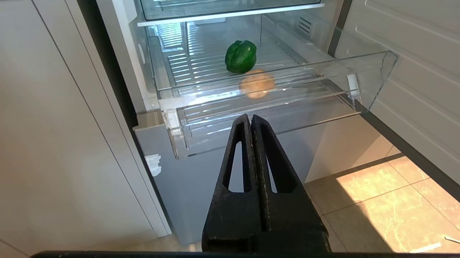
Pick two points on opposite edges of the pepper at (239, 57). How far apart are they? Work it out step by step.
Actual size ≈ 8.2 cm
Edge pixels: (225, 57), (256, 57)
Apparent size = 256 − 225 = 31 px
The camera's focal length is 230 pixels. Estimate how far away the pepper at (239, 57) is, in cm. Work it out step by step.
Distance = focal length × actual size / apparent size = 230 × 8.2 / 31 = 60.8 cm
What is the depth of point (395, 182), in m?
1.319
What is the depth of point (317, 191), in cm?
129.1
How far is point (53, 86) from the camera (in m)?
0.518
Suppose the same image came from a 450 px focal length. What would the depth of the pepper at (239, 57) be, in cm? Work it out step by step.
Distance = focal length × actual size / apparent size = 450 × 8.2 / 31 = 119.0 cm
